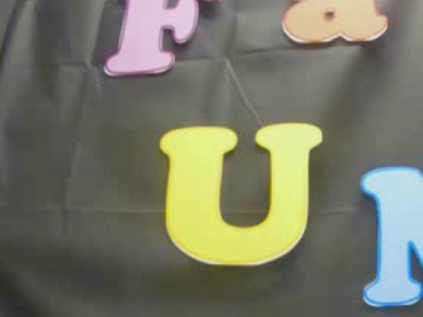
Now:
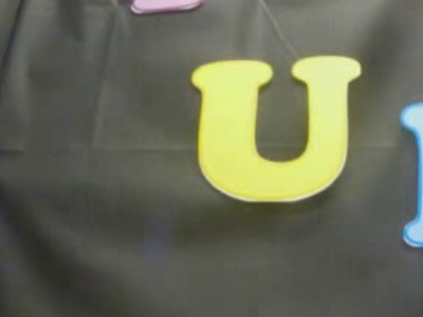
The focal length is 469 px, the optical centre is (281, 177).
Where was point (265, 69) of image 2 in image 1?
[230, 136]
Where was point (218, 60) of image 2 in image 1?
[185, 126]
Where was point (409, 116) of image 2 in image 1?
[369, 181]
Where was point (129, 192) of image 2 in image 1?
[101, 252]
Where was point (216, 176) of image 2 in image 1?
[183, 240]
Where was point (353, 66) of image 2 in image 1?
[315, 133]
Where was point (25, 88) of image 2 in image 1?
[3, 146]
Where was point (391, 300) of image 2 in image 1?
out of view
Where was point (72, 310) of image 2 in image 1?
out of view
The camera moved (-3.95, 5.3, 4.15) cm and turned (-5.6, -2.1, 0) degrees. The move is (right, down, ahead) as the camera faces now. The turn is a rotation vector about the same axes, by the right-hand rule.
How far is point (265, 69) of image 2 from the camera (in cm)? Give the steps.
Same point in image 1: (230, 136)
Lens distortion: too large to triangulate
Depth ≈ 96.1 cm
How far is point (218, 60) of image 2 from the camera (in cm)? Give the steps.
Same point in image 1: (185, 126)
Lens distortion: too large to triangulate
Depth ≈ 98.3 cm
